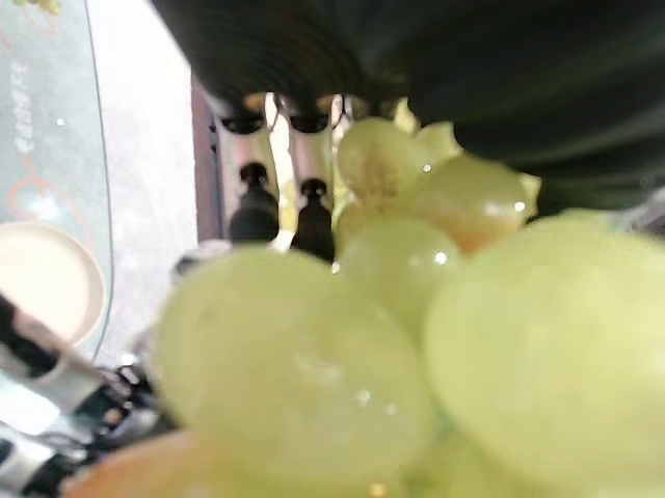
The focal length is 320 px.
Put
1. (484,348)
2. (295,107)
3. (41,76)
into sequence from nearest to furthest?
(484,348), (295,107), (41,76)

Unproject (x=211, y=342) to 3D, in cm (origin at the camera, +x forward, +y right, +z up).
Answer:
(8.2, -3.3, -1.9)

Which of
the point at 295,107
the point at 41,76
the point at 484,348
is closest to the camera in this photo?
the point at 484,348

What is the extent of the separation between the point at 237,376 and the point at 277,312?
0.019m

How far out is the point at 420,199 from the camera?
0.086 metres

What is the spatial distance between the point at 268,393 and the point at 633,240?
0.304 ft

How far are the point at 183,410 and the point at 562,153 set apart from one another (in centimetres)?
10.3

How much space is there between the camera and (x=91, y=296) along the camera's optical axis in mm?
539

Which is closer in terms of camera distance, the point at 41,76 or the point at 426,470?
the point at 426,470

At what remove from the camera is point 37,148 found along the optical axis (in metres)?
0.519

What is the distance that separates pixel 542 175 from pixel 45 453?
0.383 metres

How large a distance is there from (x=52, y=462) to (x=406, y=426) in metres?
0.332

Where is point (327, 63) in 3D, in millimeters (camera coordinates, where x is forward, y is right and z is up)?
(67, -3, 43)

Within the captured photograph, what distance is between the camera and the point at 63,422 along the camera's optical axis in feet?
0.850

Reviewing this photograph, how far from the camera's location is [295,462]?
3.16 inches

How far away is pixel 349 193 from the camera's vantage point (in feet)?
0.356

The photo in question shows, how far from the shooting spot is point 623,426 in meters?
0.067

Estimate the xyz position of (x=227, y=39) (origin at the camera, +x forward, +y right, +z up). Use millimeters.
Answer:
(65, -23, 46)

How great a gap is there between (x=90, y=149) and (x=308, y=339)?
755 mm

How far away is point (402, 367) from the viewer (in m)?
0.068

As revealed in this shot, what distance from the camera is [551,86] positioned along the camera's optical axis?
47 millimetres

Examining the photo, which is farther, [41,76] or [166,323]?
[41,76]

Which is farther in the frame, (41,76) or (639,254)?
(41,76)
